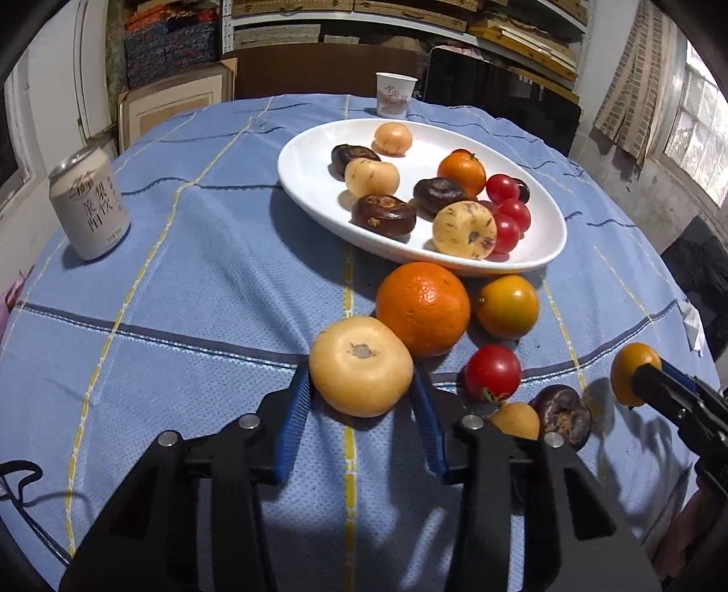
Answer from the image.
<question>Depth difference? the yellow-orange fruit near column 507, row 306 vs. the pale yellow fruit near column 362, row 367.</question>
<answer>0.03 m.</answer>
<question>Can you tell me whether the red tomato near column 492, row 370 or the spot at column 599, row 333 is closer to the camera?</question>
<answer>The red tomato near column 492, row 370.</answer>
<question>am i right that the paper cup near column 395, row 94 is further from camera than the dark fruit near column 562, row 414
Answer yes or no.</question>
<answer>Yes.</answer>
<question>how much farther is the spot at column 344, row 401 compared to the spot at column 267, row 448</question>
<answer>0.03 m.</answer>
<question>is the camera less than 0.097 m away from the spot at column 476, row 169
Answer yes or no.</question>
<answer>No.</answer>
<question>Which of the spot at column 214, row 124 and the spot at column 139, row 339 is at the front, depth-wise?</question>
<answer>The spot at column 139, row 339.</answer>
<question>How far is the spot at column 368, row 287 from me, looking through this camera?</question>
<answer>0.17 m.</answer>
